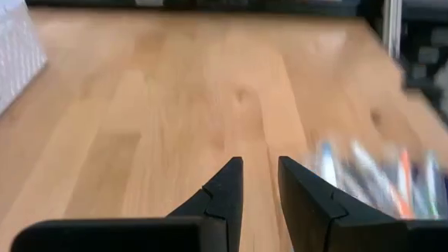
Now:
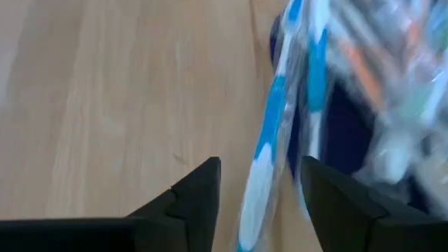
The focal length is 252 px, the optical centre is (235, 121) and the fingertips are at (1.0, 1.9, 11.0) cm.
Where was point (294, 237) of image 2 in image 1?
out of view
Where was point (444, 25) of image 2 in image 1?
[428, 208]
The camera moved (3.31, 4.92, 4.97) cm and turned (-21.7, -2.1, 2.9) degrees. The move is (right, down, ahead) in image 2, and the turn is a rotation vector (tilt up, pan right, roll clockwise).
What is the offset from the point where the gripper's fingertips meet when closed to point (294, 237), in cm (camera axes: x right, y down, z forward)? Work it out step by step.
In image 1: out of view, so can't triangulate
Estimated depth ≈ 14.8 cm
Right of the camera = (x - centre x) * depth / focal length = (294 - 235) * 14.8 / 252 = 3.5 cm
Down from the camera = (y - centre y) * depth / focal length = (237 - 121) * 14.8 / 252 = 6.8 cm
Offset = (right, down, depth) - fingertips = (3.5, 6.8, 14.8) - (1.0, 1.9, 11.0) = (2.5, 4.9, 3.8) cm
Would the fingertips close on that exact spot? no
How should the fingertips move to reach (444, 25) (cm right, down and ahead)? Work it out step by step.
In image 1: (428, 208)
Lens distortion: small
With the camera's turn undone = (428, 208) rotated by (21.7, 2.1, -2.9) degrees = (435, 101)
Disparity in y = 101 - 25 = 76 px
Pixels from centre = 101 - 121 = -20 px
Depth = (focal length * move down - pixels from centre * move ahead) / disparity = (252 * 4.92 - (-20) * 4.97) / 76 = (1239.84 - (-99.4)) / 76 = 1339.24 / 76 = 17.6 cm
Right of the camera ≈ 14.8 cm
Down from the camera ≈ -6.8 cm
Offset = (right, down, depth) - fingertips = (14.8, -6.8, 17.6) - (1.0, 1.9, 11.0) = (13.8, -8.7, 6.6) cm
Would the fingertips close on that exact spot? no
